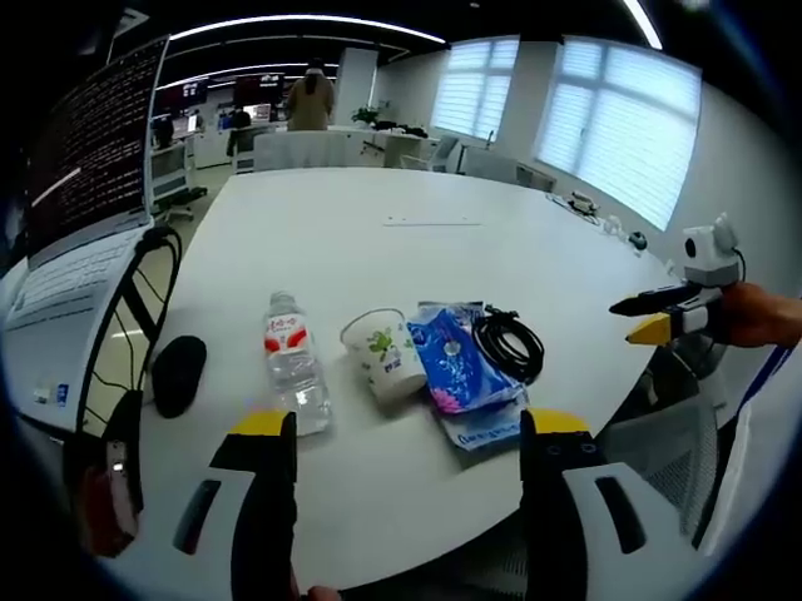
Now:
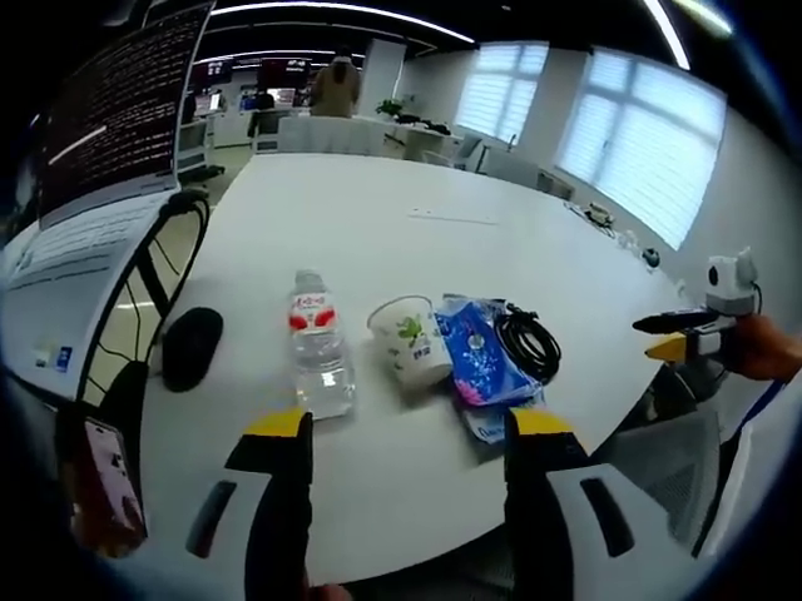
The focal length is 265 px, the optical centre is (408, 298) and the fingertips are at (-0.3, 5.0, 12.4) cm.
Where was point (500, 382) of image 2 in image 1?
[478, 387]
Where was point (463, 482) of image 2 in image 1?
[445, 489]
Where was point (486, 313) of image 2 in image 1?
[463, 317]
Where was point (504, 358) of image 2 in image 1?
[481, 362]
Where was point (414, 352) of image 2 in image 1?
[385, 366]
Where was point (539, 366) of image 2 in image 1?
[521, 366]
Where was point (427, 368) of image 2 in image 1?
[399, 381]
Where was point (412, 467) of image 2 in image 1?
[393, 477]
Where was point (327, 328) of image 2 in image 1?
[300, 349]
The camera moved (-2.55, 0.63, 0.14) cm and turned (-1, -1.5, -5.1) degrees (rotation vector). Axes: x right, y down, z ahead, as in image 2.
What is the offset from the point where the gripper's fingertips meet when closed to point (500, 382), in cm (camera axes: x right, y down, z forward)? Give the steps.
Same point in image 1: (478, 387)
Lens distortion: too large to triangulate
Depth ≈ 25.2 cm
Right of the camera ≈ 9.5 cm
Down from the camera ≈ 8.7 cm
From the fingertips = (right, down, depth) - fingertips = (9.5, 8.7, 25.2) - (-0.3, 5.0, 12.4) = (9.8, 3.7, 12.8) cm
Between the fingers? no
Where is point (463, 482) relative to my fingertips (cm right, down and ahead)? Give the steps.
Same point in image 1: (445, 489)
Lens distortion: too large to triangulate
Depth ≈ 19.3 cm
Right of the camera ≈ 4.9 cm
Down from the camera ≈ 16.6 cm
From the fingertips = (right, down, depth) - fingertips = (4.9, 16.6, 19.3) - (-0.3, 5.0, 12.4) = (5.2, 11.6, 6.9) cm
Between the fingers? no
